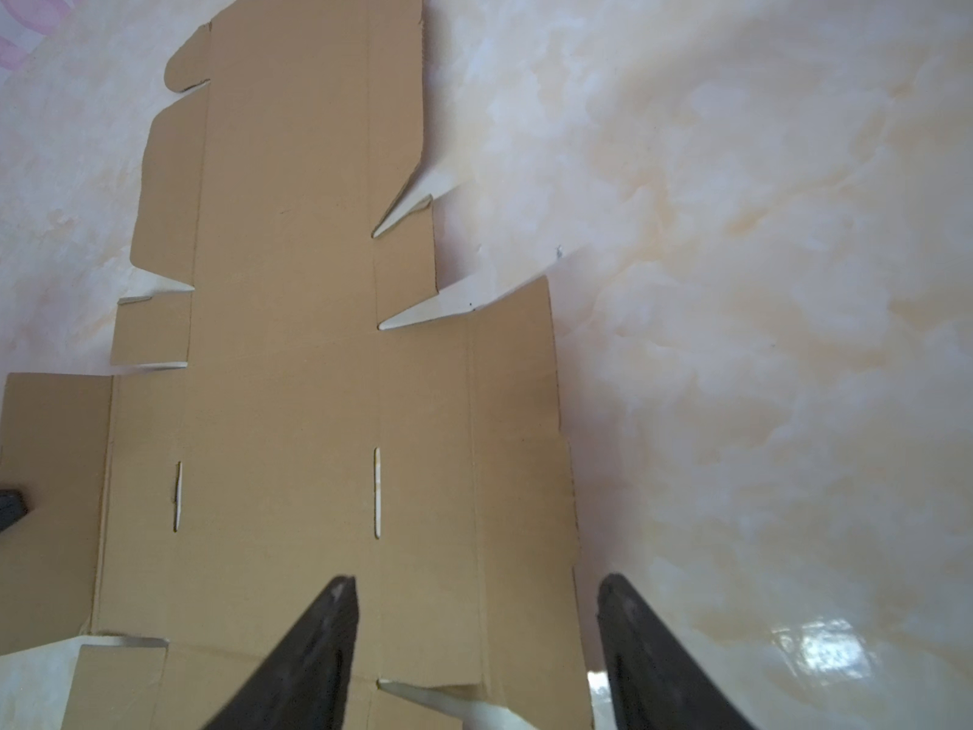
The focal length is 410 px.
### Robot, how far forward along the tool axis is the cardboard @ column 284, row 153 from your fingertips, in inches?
8.9 in

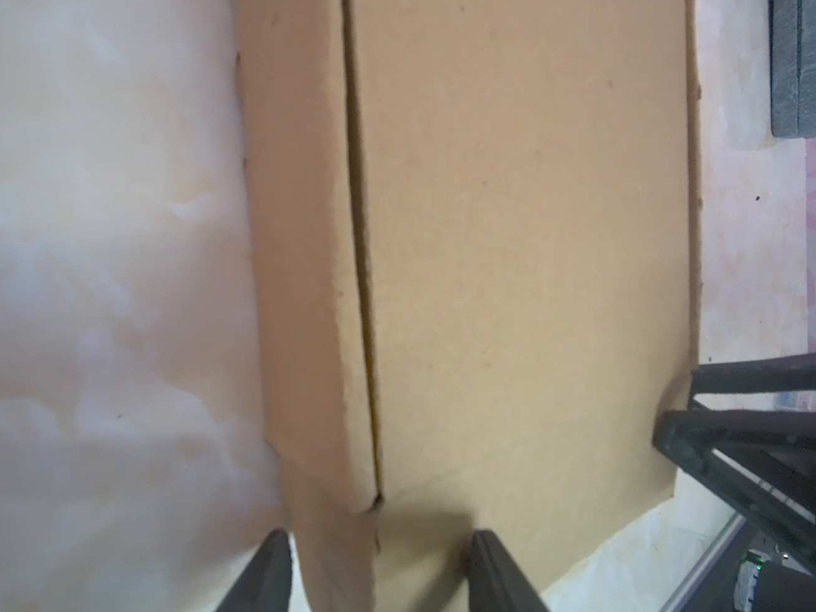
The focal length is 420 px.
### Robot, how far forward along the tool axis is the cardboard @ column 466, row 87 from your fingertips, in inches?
1.5 in

